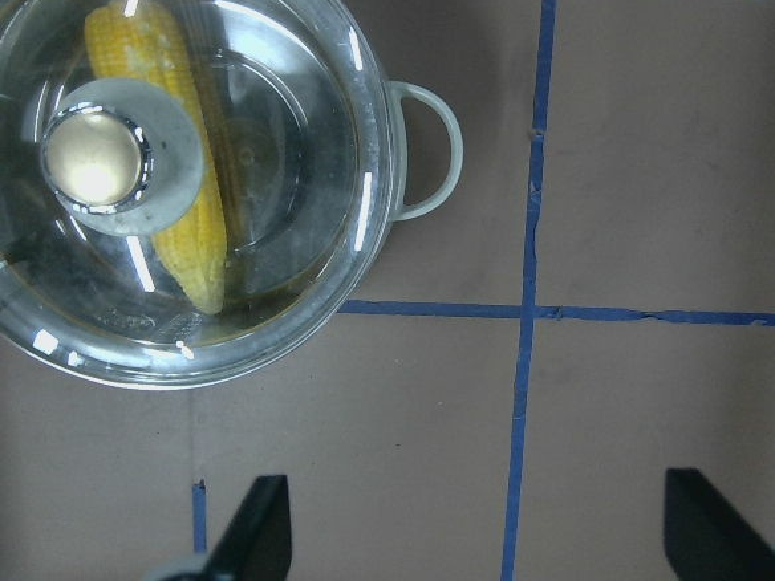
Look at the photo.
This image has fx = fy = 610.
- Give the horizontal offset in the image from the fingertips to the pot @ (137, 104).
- left 135mm
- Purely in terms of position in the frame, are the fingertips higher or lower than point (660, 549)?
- higher
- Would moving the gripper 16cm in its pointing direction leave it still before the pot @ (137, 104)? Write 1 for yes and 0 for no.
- 0
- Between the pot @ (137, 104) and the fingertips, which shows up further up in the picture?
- the pot @ (137, 104)
